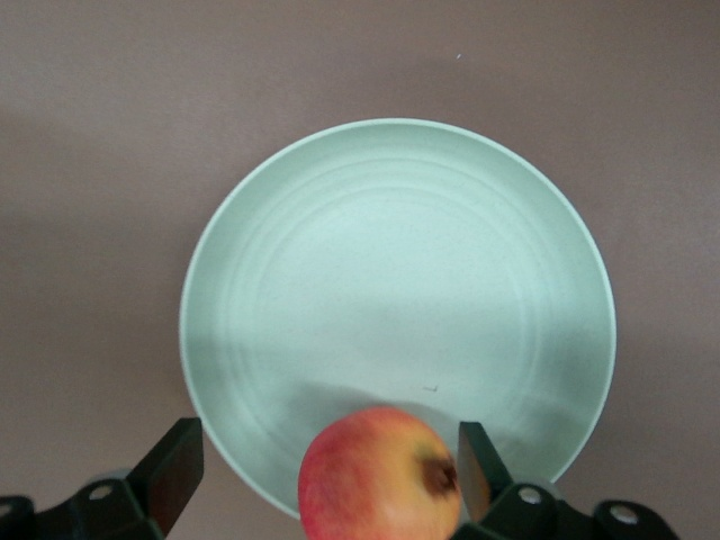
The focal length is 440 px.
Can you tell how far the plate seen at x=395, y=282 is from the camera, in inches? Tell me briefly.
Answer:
Maybe 9.7 inches.
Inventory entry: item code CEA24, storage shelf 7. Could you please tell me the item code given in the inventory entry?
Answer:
The item code is CEA24.
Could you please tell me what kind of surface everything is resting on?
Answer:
A plain brownish surface
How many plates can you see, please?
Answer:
There is one plate.
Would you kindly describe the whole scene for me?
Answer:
A pale green round plate sits on a plain brownish surface. A red and yellow fruit is at the bottom edge of the view, over the near rim of the plate. Two dark gripper jaws reach in from the bottom, with the right one close beside the fruit.
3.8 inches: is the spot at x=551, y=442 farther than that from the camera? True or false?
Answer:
True
